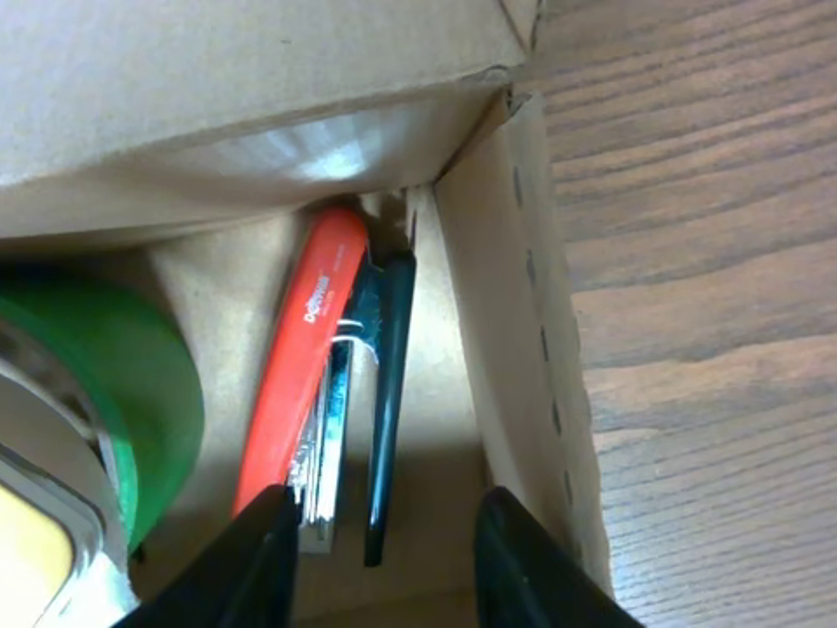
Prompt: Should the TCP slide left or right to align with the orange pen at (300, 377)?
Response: left

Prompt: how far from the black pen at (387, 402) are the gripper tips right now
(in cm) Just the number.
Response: 6.8

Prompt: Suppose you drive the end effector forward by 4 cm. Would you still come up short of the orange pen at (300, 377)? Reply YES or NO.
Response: YES

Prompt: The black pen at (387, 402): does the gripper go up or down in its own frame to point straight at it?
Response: down

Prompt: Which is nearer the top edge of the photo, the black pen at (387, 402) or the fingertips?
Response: the black pen at (387, 402)

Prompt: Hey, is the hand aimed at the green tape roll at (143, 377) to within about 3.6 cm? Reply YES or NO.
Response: NO

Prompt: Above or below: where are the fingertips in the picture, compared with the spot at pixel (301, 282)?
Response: below

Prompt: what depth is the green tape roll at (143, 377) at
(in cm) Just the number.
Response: 14.4

